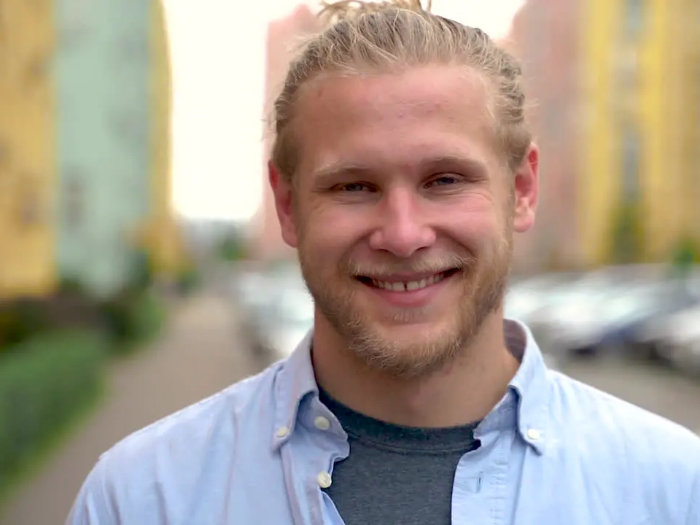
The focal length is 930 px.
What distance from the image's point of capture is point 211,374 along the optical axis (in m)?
16.2

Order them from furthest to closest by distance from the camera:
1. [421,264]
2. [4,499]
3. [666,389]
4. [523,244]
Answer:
[666,389], [4,499], [523,244], [421,264]

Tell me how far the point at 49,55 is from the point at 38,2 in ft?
5.51

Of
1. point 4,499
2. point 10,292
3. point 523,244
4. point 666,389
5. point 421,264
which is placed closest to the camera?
point 421,264

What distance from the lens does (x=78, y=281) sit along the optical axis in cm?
2644

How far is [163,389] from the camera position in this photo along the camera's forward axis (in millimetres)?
14039

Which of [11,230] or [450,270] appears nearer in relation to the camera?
[450,270]

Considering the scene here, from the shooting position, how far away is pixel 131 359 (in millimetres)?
19048

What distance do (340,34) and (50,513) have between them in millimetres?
6225

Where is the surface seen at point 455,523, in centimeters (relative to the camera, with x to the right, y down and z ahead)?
(19, 47, 165)

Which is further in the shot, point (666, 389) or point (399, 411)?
point (666, 389)

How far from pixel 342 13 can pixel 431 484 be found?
963mm

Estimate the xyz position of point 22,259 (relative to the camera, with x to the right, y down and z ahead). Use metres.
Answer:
(-7.60, -0.06, 21.72)

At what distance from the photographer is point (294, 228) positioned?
190 cm

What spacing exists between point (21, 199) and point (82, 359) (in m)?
10.3

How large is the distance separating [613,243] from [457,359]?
51594 mm

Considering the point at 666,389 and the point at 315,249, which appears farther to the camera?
the point at 666,389

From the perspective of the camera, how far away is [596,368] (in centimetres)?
1710

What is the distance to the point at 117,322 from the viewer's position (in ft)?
67.8

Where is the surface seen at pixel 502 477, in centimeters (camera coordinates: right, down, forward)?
(29, 40, 173)

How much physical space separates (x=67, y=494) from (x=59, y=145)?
22.3 metres

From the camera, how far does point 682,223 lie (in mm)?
48537

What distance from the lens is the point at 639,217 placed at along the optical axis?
5110 centimetres
